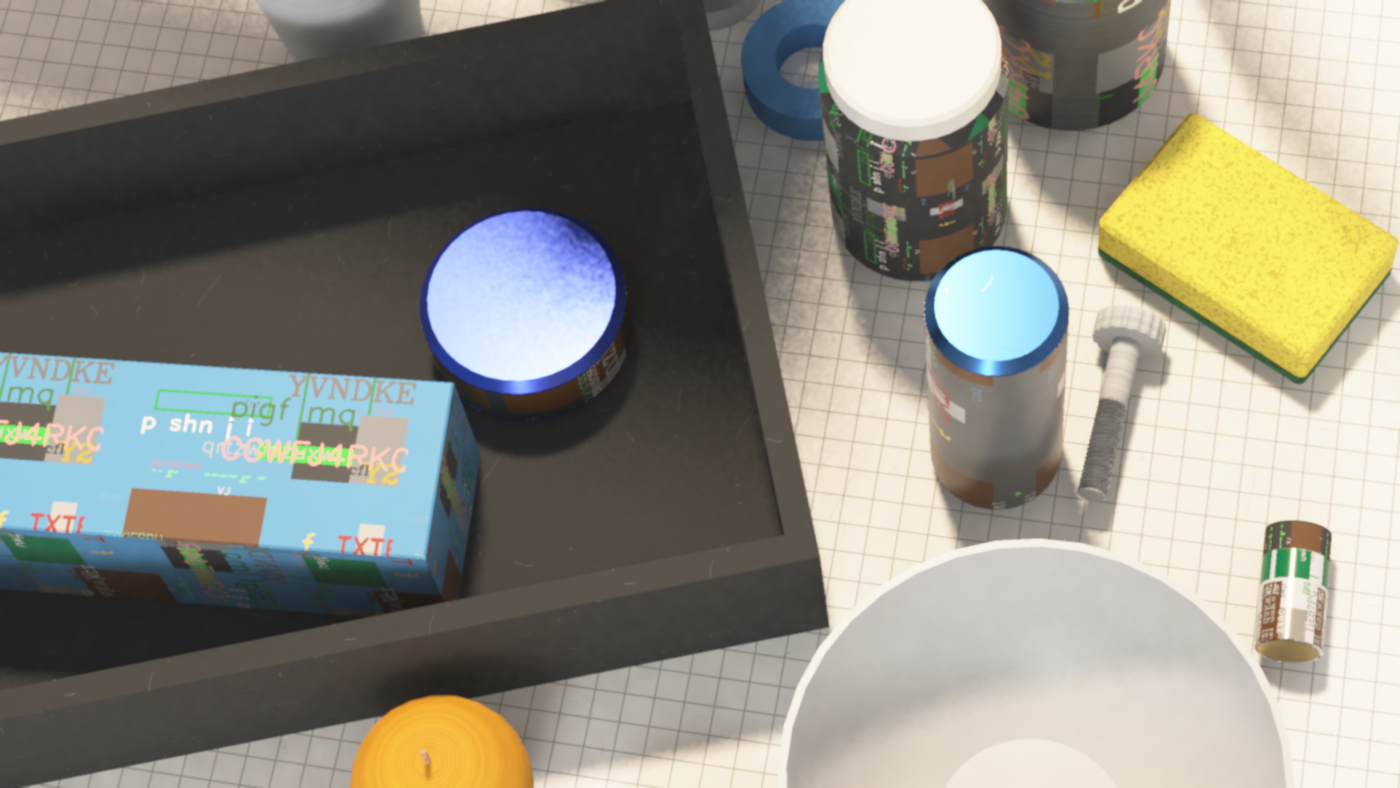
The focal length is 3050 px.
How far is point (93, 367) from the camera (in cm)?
120.2
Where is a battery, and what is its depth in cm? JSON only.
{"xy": [1293, 591], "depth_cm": 117.0}
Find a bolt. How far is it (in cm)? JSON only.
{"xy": [1125, 348], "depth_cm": 122.6}
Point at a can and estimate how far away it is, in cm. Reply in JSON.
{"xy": [996, 375], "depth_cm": 110.5}
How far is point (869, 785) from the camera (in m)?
1.161
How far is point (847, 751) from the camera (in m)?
1.156
